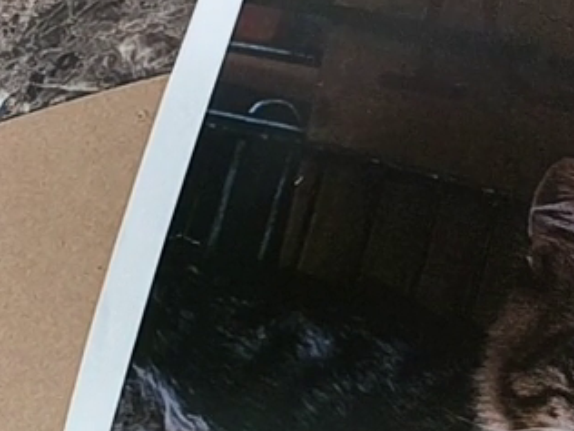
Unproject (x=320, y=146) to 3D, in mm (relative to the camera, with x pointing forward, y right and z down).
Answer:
(193, 10, -21)

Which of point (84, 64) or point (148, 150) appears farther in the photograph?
point (84, 64)

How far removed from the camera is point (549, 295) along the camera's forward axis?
0.167 m

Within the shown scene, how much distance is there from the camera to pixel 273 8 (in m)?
0.208

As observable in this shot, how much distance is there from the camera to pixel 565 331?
163 millimetres

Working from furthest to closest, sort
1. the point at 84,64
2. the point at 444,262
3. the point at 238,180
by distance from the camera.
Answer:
1. the point at 84,64
2. the point at 238,180
3. the point at 444,262

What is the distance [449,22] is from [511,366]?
0.108 metres

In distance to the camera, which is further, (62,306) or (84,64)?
(84,64)

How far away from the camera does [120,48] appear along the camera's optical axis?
22.6 cm

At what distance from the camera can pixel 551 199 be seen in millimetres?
172

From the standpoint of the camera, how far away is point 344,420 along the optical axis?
17.4cm

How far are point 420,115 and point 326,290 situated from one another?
2.39 inches

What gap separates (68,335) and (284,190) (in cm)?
8.9

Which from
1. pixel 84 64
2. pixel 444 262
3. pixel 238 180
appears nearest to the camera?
pixel 444 262

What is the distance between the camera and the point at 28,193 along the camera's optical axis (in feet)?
0.714

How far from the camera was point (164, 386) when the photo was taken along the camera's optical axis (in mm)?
189

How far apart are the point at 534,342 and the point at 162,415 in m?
0.116

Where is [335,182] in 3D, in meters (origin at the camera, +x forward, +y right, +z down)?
(0.190, 0.015, -0.010)

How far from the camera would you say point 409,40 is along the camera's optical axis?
0.194m

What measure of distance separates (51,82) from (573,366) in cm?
21.0

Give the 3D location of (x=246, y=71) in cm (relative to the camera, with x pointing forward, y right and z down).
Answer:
(20.5, -1.3, -4.8)

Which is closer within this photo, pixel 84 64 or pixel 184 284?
pixel 184 284

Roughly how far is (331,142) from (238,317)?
61mm
